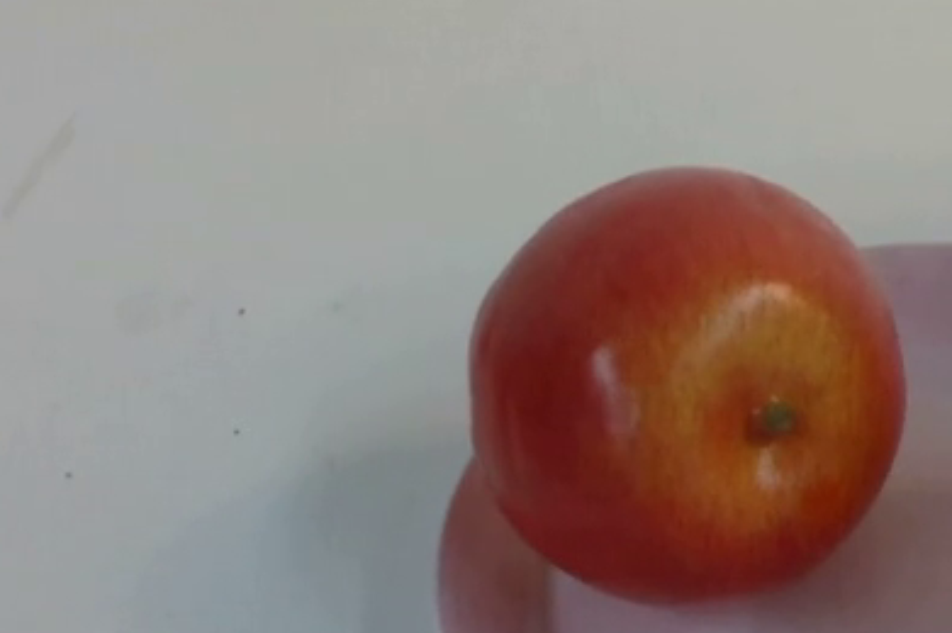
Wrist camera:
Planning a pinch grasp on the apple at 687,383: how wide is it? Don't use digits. seventy-one millimetres
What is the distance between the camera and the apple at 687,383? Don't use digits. two hundred twenty-three millimetres
